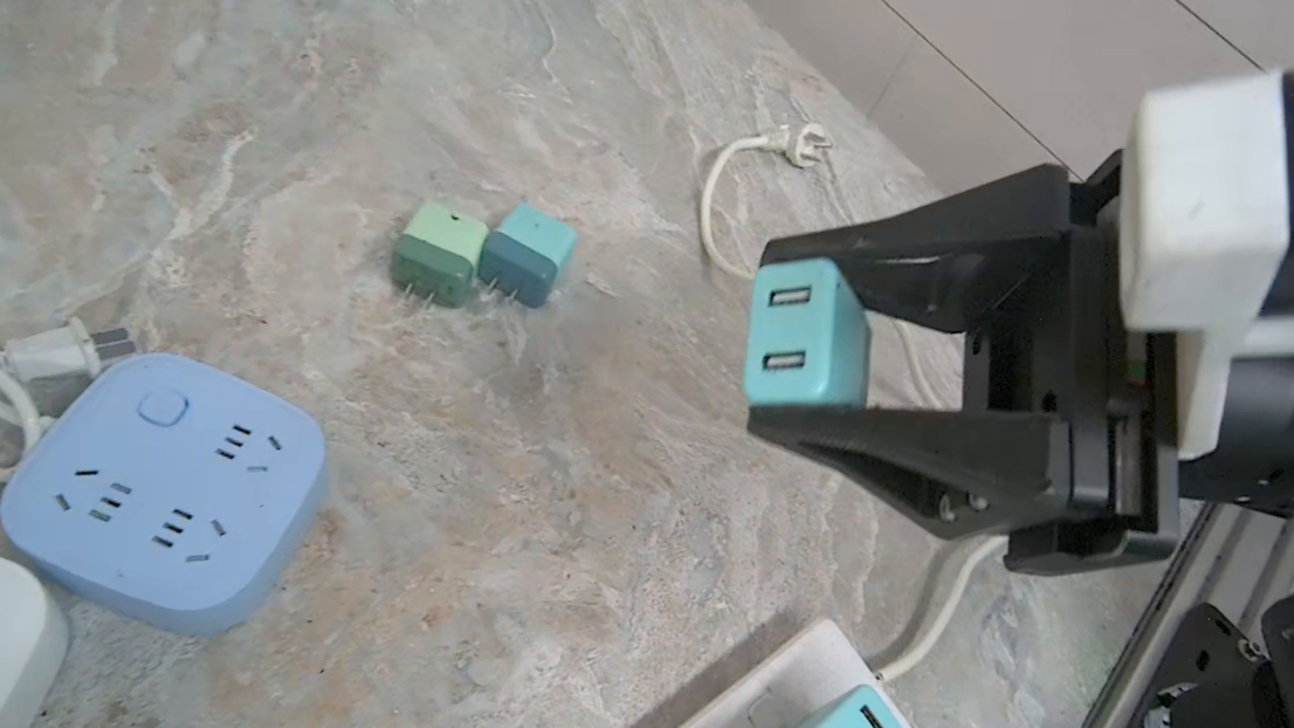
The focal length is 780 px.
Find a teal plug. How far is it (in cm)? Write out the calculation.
Pixel: (805, 340)
Edges: (807, 260), (807, 407)
Apparent span = 407 - 260 = 147 px
True span: about 4.2 cm
Depth = focal length * true span / apparent span = 780 * 4.2 / 147 = 22.3 cm
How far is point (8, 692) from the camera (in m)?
0.269
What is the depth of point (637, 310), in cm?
48.4
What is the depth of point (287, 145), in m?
0.462
